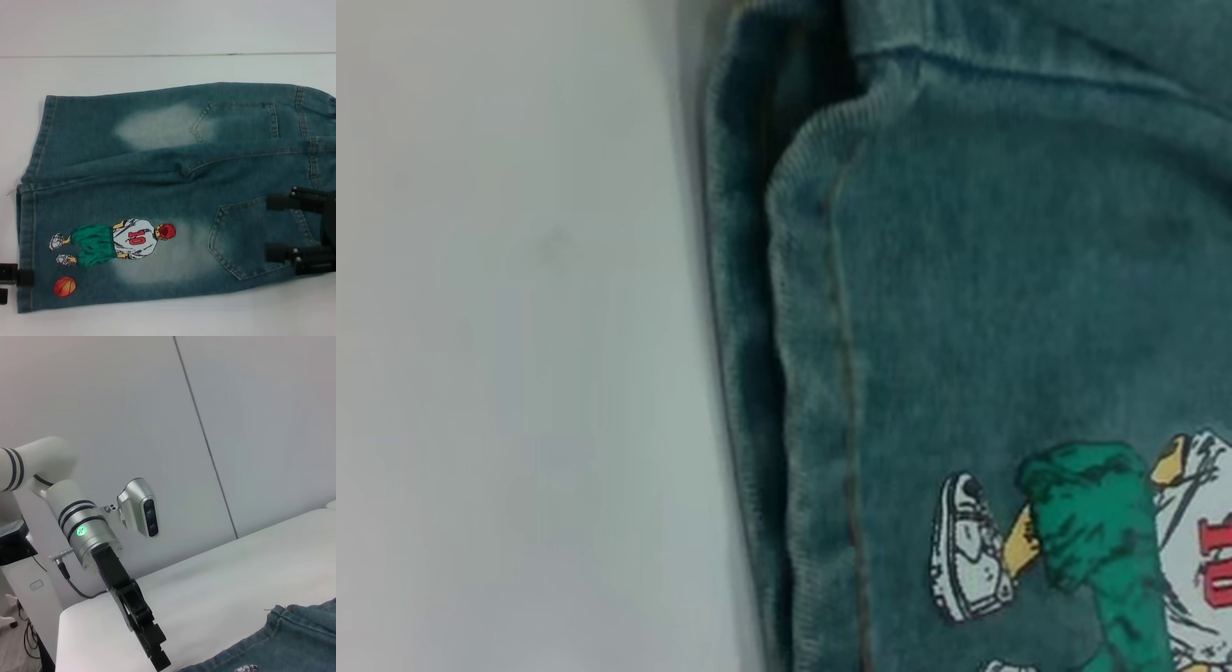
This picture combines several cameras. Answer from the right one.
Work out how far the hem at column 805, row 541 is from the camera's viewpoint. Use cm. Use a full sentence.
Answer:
The hem at column 805, row 541 sits 20.1 centimetres from the camera.
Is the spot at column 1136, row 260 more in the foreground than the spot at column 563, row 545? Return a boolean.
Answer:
false
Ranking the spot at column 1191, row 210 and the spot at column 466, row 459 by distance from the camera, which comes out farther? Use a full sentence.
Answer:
Ranking the spot at column 1191, row 210 and the spot at column 466, row 459 by depth, the farther comes out as the spot at column 1191, row 210.
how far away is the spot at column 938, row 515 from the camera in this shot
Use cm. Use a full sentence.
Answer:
The distance from the camera to the spot at column 938, row 515 is 22.5 centimetres.
